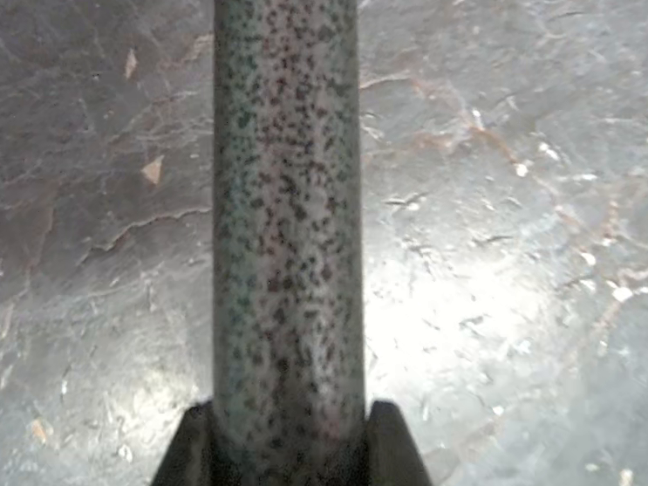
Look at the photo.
How far away from the viewer does the spot at (153, 105) sit, in centimetres?
=> 13.5 cm
What's the depth of the spot at (611, 78) in this frame, in centimetres?
=> 16.3 cm
If you measured from the camera, how much farther would the spot at (559, 297) be than the spot at (178, 58), in centimetres?
=> 4.4 cm
